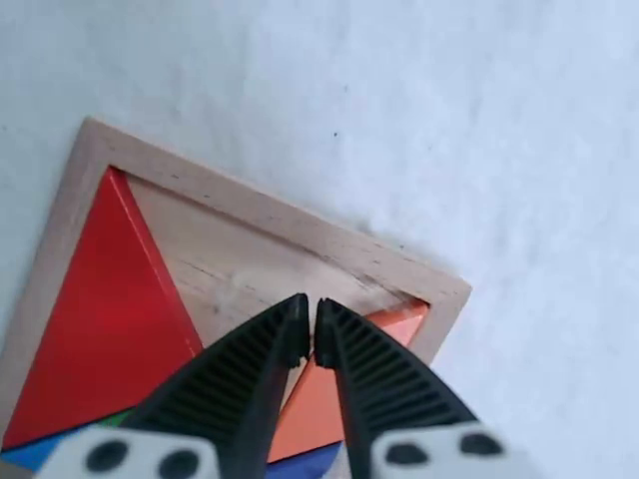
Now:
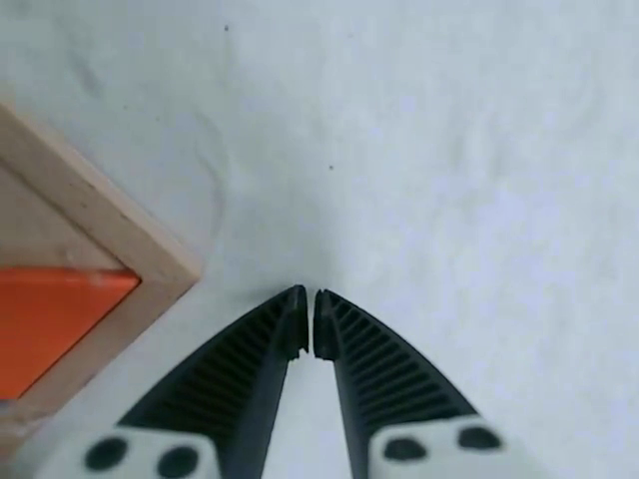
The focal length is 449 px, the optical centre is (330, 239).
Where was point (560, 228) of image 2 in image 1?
[568, 292]
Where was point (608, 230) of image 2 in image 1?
[606, 295]
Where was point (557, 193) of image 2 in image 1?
[567, 264]
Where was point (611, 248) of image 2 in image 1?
[607, 310]
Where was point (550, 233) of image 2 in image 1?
[560, 295]
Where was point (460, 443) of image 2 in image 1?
on the gripper
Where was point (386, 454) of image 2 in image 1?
on the gripper
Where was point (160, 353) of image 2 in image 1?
hidden
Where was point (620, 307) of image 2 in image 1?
[613, 359]
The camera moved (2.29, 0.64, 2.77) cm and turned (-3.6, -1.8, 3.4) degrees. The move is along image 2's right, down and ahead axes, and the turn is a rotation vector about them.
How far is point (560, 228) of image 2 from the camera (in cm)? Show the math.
Match in image 1: (568, 292)
Lens distortion: small
Without the rotation = (568, 292) rotated by (3.6, 1.8, -3.4) degrees = (587, 249)
Parallax in x = 587 - 560 = 27 px
Pixels from centre = 587 - 330 = 257 px
Depth = (focal length · move right - pixels from centre · move ahead) / parallax = (449 · 2.29 - 257 · 2.77) / 27 = (1028.21 - 711.89) / 27 = 316.32 / 27 = 11.7 cm
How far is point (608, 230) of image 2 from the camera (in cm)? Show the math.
Match in image 1: (606, 295)
Lens distortion: small
Without the rotation = (606, 295) rotated by (3.6, 1.8, -3.4) degrees = (627, 250)
Parallax in y = 250 - 230 = 20 px
Pixels from centre = 250 - 239 = 11 px
Depth = (focal length · move down - pixels from centre · move ahead) / parallax = (449 · 0.64 - 11 · 2.77) / 20 = (287.36 - 30.47) / 20 = 256.89 / 20 = 12.8 cm
